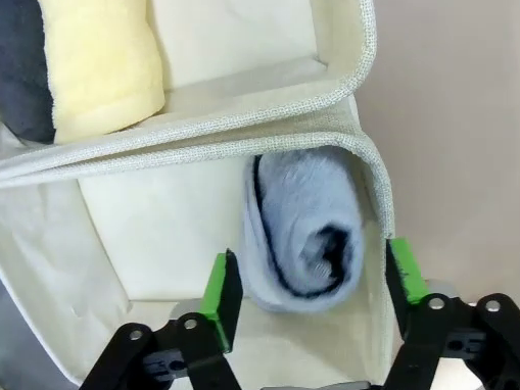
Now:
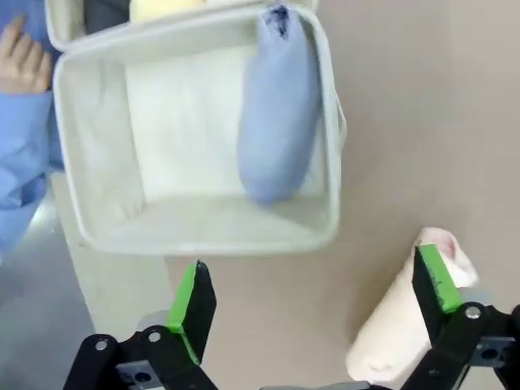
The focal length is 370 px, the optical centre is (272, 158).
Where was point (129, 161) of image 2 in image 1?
[100, 265]
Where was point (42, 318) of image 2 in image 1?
hidden
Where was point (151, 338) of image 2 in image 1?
on the gripper
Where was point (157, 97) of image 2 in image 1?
[121, 185]
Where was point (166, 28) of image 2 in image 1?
[110, 170]
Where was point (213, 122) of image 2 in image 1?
[201, 216]
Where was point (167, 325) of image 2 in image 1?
on the gripper
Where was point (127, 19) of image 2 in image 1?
[53, 103]
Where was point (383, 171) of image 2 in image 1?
[423, 259]
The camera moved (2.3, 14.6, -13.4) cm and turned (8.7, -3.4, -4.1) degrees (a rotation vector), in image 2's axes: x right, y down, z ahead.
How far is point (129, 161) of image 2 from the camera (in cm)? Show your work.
Match in image 1: (100, 265)
Lens distortion: too large to triangulate
Depth ≈ 47.0 cm
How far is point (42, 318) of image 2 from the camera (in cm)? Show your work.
Match in image 1: hidden, so can't triangulate
Depth ≈ 180.9 cm
